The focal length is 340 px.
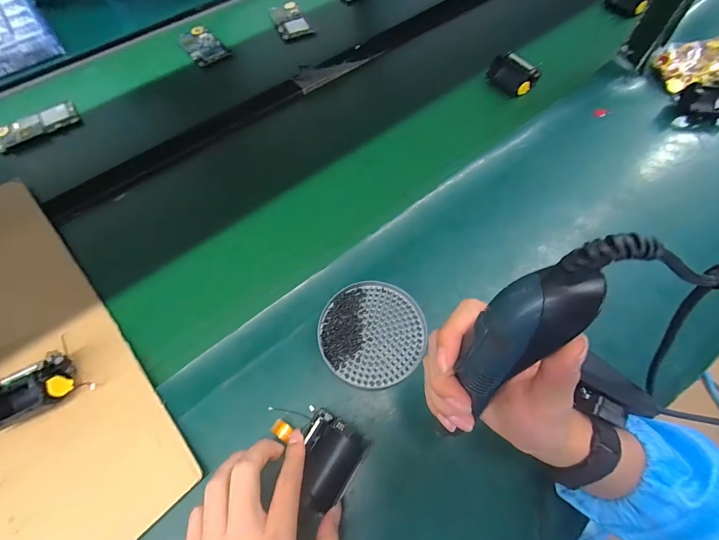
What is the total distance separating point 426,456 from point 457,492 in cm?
3.7

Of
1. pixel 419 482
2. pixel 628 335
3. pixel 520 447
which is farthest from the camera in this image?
pixel 628 335

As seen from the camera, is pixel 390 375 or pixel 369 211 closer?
pixel 390 375

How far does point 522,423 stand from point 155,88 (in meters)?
0.73

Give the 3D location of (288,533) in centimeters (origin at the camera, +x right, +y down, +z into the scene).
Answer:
(-5.0, 18.5, 24.0)

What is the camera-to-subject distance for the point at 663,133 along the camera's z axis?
531mm

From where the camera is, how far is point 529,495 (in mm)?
297

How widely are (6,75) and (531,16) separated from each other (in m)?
1.08

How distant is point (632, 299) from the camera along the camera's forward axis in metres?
0.33

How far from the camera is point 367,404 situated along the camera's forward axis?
350mm

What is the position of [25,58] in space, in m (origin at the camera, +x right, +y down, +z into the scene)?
(-0.600, -0.379, 0.611)

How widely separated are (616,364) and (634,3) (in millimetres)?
731

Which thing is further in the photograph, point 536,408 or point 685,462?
point 685,462

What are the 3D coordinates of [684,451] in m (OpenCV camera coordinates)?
(0.259, 0.145, 0.272)

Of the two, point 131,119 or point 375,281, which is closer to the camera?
point 375,281

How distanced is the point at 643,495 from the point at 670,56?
2.213ft

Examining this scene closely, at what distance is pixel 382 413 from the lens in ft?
1.13

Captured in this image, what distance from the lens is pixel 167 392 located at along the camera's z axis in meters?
0.36

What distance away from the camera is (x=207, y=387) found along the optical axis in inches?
14.01

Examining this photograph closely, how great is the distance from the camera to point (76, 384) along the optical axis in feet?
1.17

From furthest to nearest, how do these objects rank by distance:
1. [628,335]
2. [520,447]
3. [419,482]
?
[628,335], [419,482], [520,447]

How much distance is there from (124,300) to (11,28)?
0.60 m

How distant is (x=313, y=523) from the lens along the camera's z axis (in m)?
0.29
